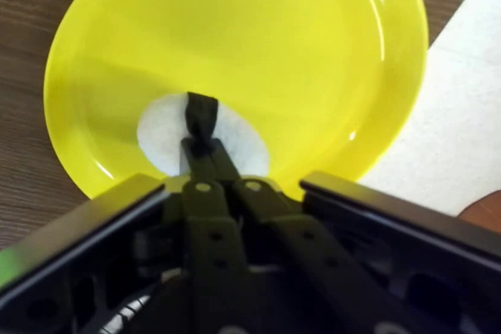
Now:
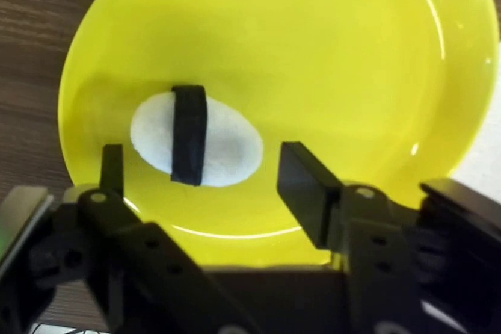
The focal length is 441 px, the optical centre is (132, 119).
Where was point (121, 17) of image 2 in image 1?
[104, 4]
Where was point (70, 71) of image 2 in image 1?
[56, 51]
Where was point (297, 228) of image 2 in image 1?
hidden
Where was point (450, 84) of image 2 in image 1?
[388, 79]
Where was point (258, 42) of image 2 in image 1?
[225, 33]
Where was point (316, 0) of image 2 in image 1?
out of view
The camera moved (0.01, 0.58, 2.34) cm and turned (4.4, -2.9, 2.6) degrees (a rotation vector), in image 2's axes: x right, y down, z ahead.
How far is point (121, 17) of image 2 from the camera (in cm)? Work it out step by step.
Match in image 1: (104, 4)
Lens distortion: small
Corrected for the turn = (104, 4) rotated by (-4.4, 2.9, -2.6) degrees = (122, 41)
Shift in y = 41 − 17 = 24 px
Pixels from centre = 41 − 119 = -78 px
Depth = (focal length × move down − pixels from centre × move ahead) ÷ shift = (441 × 0.58 − (-78) × 2.34) ÷ 24 = (255.78 − (-182.52)) ÷ 24 = 438.3 ÷ 24 = 18.3 cm
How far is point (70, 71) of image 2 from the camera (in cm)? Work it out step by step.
Match in image 1: (56, 51)
Lens distortion: small
Corrected for the turn = (56, 51) rotated by (-4.4, 2.9, -2.6) degrees = (77, 89)
Shift in y = 89 − 71 = 18 px
Pixels from centre = 89 − 119 = -30 px
Depth = (focal length × move down − pixels from centre × move ahead) ÷ shift = (441 × 0.58 − (-30) × 2.34) ÷ 18 = (255.78 − (-70.2)) ÷ 18 = 325.98 ÷ 18 = 18.1 cm
